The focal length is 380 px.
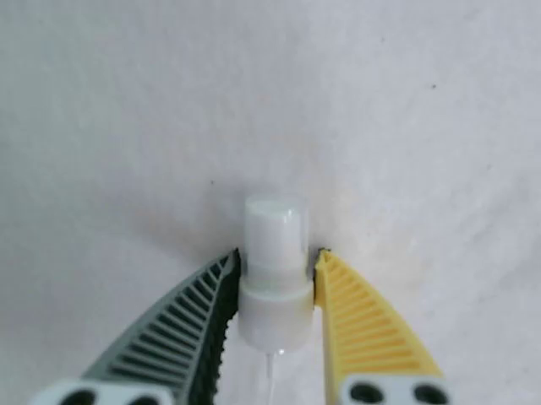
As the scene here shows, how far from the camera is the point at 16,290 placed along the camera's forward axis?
0.154 m

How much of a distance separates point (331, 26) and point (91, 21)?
7.6 centimetres

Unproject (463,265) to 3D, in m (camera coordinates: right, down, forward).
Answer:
(0.072, 0.023, 0.145)

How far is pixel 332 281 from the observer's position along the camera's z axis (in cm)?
11.6

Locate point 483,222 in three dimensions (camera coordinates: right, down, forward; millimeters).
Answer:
(78, 7, 143)

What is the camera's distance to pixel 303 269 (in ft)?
0.393

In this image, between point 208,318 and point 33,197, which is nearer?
point 208,318

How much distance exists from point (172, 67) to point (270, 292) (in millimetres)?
78

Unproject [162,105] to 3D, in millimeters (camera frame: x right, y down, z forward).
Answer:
(-37, -33, 128)

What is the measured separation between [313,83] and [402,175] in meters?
0.046

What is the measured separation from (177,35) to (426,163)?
9.5 centimetres

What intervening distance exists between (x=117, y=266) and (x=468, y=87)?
0.143m

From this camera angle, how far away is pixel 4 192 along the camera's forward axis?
0.459 ft

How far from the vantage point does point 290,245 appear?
115 millimetres

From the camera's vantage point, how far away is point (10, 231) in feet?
0.474

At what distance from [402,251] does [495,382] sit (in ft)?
0.244

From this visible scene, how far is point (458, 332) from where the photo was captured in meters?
0.155

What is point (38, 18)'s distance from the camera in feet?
0.393

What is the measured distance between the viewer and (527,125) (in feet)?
0.425
